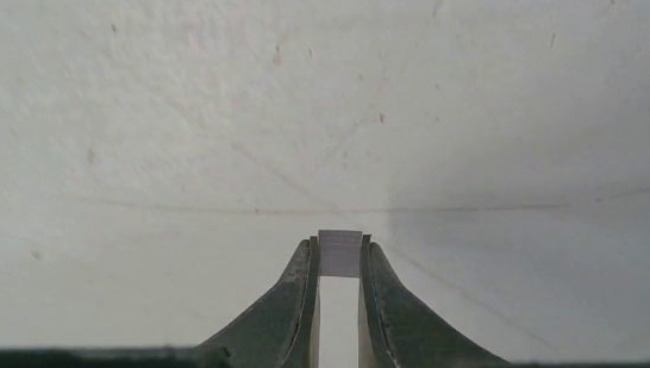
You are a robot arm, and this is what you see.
Prompt: Find which of point column 382, row 269 and point column 649, row 220 lies farther from the camera.
(A) point column 649, row 220 (B) point column 382, row 269
Response: A

Prompt: quick q: point column 23, row 32 under 40 cm from the cam?
(A) Yes (B) No
Response: A

Prompt: How far away does point column 439, row 27 sit from the point where this was shot?
(A) 14.6 cm (B) 30.8 cm
Response: A

Prompt: Estimate the camera's range to point column 366, row 20.
(A) 15.0 cm (B) 3.7 cm (C) 7.5 cm (D) 1.9 cm
Response: A

Prompt: How far does point column 23, row 32 sit from point column 382, row 269?
(A) 5.0 cm (B) 8.7 cm (C) 15.1 cm (D) 26.4 cm
Response: C

Prompt: Depth to point column 154, row 35, please.
(A) 8.8 cm (B) 4.6 cm (C) 16.9 cm
Response: C

